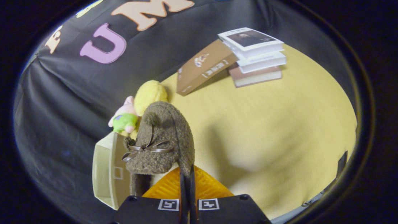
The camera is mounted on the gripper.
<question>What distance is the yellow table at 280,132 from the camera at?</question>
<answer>Approximately 24.9 centimeters.</answer>
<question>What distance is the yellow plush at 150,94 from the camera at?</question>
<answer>Approximately 42.5 centimeters.</answer>
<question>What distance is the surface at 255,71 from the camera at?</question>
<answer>Approximately 31.5 centimeters.</answer>
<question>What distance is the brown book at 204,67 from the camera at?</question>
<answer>Approximately 37.1 centimeters.</answer>
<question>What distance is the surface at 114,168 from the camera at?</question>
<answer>Approximately 21.0 centimeters.</answer>
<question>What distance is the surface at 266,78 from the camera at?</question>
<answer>Approximately 31.3 centimeters.</answer>
